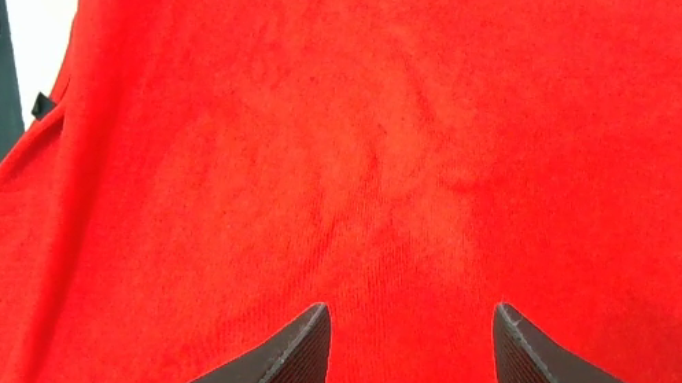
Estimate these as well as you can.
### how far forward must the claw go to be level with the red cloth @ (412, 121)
5.2 inches

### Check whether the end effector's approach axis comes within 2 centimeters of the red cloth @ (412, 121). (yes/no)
No

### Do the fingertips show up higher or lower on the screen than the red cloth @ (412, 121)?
Lower

